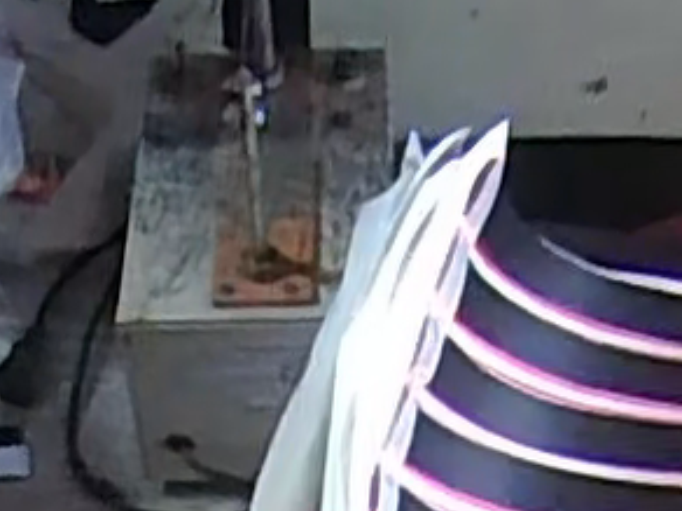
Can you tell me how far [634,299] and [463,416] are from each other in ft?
0.455

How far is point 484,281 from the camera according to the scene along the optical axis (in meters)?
0.699

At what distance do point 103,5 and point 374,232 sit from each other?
0.293m

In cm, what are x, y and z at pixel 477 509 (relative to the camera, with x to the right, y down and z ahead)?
(5.8, 10.8, 66.1)

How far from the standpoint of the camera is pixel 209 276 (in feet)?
2.140

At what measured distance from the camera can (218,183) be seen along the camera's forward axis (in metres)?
0.688

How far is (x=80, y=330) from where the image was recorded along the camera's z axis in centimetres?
77.5

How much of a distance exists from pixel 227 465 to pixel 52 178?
223mm

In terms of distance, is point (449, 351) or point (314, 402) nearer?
point (314, 402)

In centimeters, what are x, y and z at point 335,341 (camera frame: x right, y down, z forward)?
(-0.2, 3.2, 57.3)

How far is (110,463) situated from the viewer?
76.9 centimetres

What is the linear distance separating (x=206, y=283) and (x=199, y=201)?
0.162 ft

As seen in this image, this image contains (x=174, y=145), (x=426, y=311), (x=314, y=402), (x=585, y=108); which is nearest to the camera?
(x=314, y=402)

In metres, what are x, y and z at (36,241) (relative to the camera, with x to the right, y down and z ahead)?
(-0.157, -0.007, 0.797)

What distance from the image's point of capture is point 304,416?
1.891 ft

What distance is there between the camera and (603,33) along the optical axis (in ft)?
2.682

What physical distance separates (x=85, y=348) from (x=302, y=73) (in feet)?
0.579

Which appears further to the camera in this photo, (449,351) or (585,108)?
(585,108)

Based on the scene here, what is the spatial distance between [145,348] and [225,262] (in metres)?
0.050

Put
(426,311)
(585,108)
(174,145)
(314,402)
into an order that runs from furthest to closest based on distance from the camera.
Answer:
(585,108)
(174,145)
(426,311)
(314,402)

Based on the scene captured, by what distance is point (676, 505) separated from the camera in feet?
2.293

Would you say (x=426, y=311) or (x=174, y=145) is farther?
(x=174, y=145)

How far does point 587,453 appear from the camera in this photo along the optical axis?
705mm
